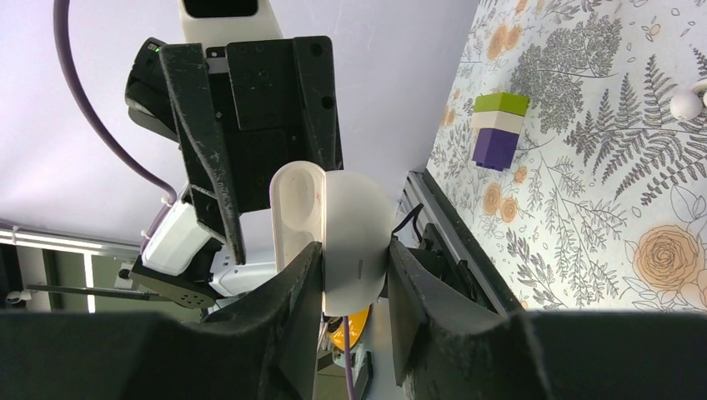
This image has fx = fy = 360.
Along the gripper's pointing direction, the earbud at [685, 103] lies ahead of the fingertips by 3.8 in.
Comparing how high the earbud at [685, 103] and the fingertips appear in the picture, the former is higher.
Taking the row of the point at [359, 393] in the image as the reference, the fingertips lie above it.
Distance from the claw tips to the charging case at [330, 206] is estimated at 1.2 in.
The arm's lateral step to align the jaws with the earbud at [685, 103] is 7.6 in to the right.
